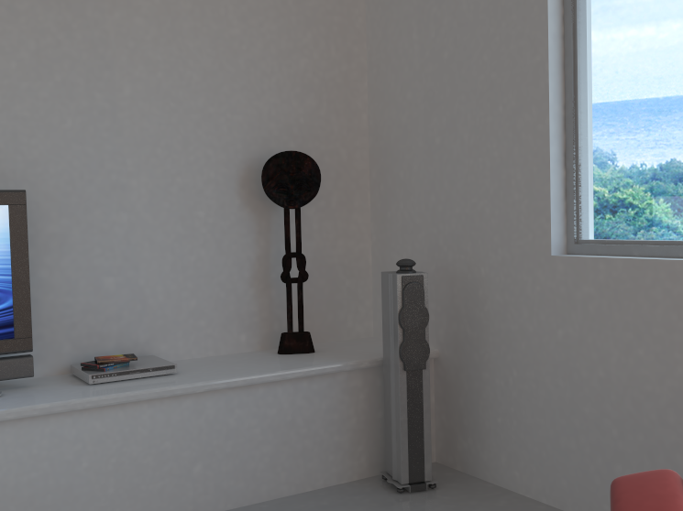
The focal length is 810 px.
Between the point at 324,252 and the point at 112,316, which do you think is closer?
the point at 112,316

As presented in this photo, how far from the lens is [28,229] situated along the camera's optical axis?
13.1 feet

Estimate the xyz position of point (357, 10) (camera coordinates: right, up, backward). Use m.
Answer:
(0.10, 1.50, -4.97)

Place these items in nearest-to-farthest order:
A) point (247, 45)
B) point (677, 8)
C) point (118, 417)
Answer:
1. point (677, 8)
2. point (118, 417)
3. point (247, 45)

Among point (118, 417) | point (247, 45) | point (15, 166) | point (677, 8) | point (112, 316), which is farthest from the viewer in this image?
point (247, 45)

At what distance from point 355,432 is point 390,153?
166 centimetres

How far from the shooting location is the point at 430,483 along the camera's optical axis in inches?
163

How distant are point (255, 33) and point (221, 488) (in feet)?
8.15

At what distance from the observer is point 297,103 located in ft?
15.6

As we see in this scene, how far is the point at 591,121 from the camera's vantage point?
3.73 metres

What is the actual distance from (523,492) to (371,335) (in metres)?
1.45

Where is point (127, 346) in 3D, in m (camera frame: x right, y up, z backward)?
(-1.12, -0.48, -4.27)

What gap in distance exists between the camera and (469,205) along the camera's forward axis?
4.27 metres

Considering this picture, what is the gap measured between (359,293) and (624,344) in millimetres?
1917

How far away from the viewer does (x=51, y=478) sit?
3499mm

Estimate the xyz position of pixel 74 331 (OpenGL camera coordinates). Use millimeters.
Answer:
(-1351, -388, -4122)

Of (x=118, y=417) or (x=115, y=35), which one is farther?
(x=115, y=35)

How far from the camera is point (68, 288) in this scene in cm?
410

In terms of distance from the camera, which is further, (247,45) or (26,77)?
(247,45)

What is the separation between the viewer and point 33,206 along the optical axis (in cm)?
400

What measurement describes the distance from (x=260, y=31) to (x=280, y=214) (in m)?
1.05

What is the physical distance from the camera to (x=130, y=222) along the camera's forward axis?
4258 mm

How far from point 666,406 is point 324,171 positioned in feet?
7.87
